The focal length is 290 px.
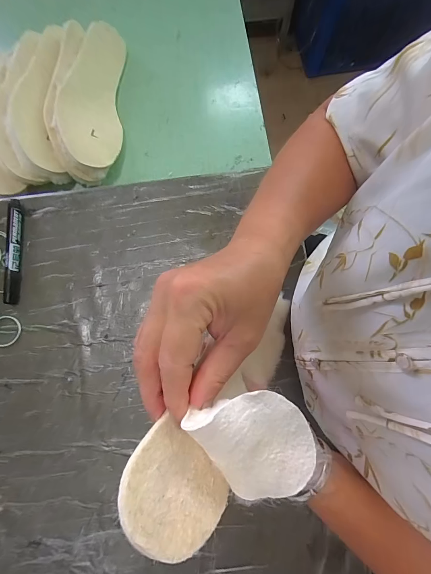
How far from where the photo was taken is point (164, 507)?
0.513 ft

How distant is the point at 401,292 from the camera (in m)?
0.201

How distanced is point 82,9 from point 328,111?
1.957ft

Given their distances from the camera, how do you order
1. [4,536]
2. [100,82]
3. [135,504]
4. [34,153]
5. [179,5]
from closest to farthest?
[135,504] → [4,536] → [34,153] → [100,82] → [179,5]

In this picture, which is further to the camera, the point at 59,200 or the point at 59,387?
the point at 59,200

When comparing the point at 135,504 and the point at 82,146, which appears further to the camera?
the point at 82,146

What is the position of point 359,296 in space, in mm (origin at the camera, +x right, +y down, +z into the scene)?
(116, 8, 233)

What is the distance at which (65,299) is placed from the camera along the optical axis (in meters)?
0.389

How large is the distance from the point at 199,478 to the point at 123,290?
0.272 m

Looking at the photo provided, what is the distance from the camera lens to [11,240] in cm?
38.7

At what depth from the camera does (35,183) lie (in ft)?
1.430

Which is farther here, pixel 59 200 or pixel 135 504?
pixel 59 200

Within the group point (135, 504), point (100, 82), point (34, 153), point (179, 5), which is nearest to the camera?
point (135, 504)

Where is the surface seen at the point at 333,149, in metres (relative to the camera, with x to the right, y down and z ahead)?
(0.107, -0.126, 0.263)

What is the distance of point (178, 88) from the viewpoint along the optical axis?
0.538m

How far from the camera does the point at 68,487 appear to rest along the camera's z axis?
34.8 cm

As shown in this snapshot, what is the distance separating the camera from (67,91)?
439 mm

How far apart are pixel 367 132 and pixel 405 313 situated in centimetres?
15.0

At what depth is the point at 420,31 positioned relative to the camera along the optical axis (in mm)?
1244

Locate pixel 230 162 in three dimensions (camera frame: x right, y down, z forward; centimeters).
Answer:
(2.5, -20.8, 48.1)

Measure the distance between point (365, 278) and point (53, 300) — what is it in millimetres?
374

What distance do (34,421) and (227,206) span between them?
0.377 metres

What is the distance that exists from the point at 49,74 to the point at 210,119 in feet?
0.871
